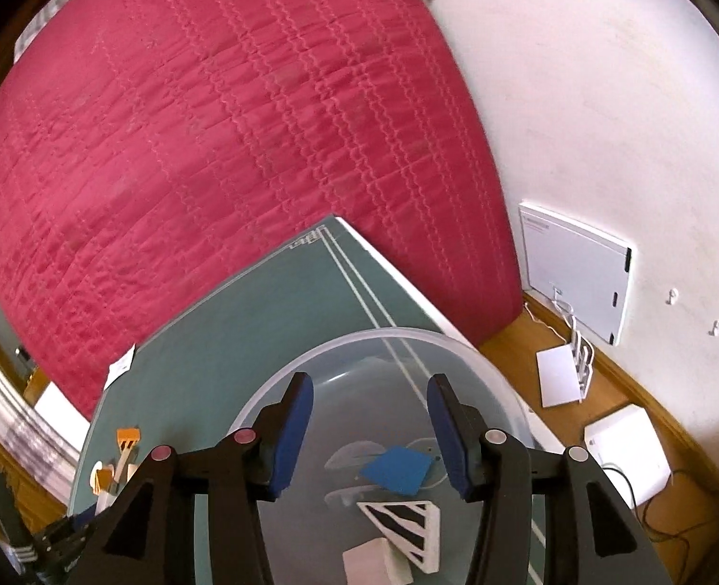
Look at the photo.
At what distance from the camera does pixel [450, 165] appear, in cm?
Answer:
The camera depth at pixel [450, 165] is 71.7 cm.
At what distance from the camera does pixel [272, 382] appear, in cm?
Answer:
The camera depth at pixel [272, 382] is 24.0 cm.
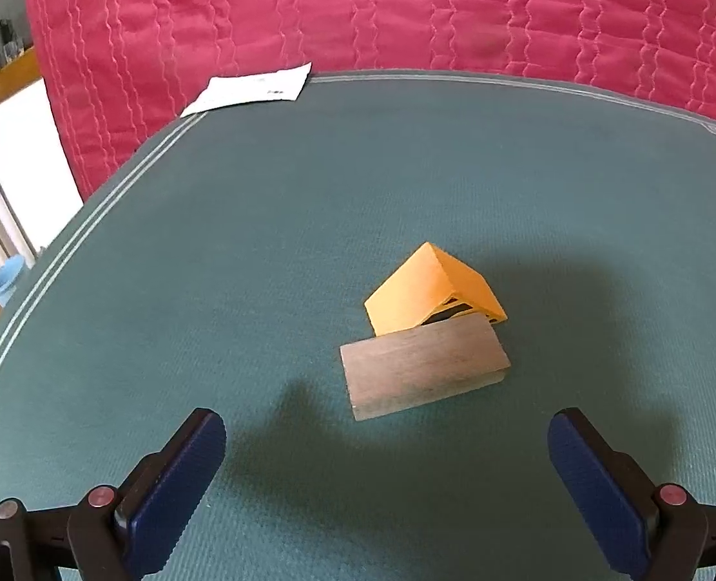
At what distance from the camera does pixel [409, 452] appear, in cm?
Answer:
The camera depth at pixel [409, 452] is 13.0 cm.
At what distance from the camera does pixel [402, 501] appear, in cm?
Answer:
The camera depth at pixel [402, 501] is 11.8 cm.
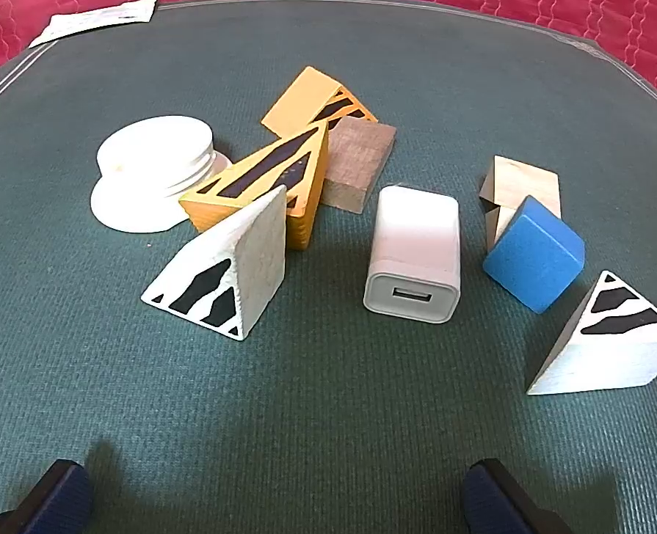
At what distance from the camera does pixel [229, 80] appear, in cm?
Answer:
The camera depth at pixel [229, 80] is 27.8 cm.
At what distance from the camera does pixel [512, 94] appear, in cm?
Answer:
The camera depth at pixel [512, 94] is 30.5 cm.
